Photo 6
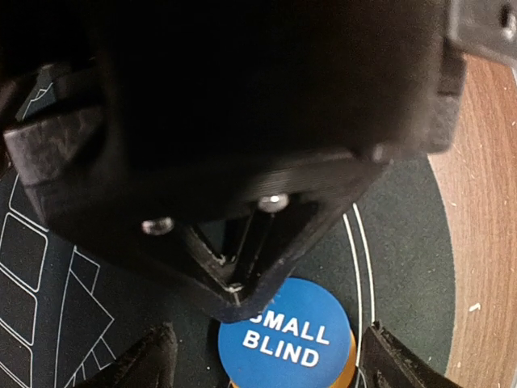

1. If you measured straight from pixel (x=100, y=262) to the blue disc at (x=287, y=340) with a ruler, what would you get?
9.0 cm.
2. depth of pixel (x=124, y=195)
3.6 cm.
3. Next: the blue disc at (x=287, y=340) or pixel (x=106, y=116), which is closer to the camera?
Pixel (x=106, y=116).
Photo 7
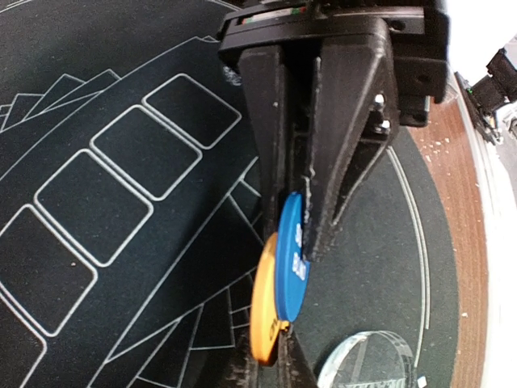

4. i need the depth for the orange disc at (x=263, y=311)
7.1 cm.
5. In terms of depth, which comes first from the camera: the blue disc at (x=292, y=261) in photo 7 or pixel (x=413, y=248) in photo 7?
The blue disc at (x=292, y=261) in photo 7.
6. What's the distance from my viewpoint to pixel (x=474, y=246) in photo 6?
10.9 cm.
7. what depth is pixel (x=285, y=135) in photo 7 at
9.4 cm.
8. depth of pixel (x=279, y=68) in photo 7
8.8 cm.
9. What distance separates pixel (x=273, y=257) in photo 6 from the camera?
6.9 cm.
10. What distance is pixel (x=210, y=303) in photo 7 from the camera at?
10.1 cm.
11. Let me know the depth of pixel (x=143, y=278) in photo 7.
9.4 cm.
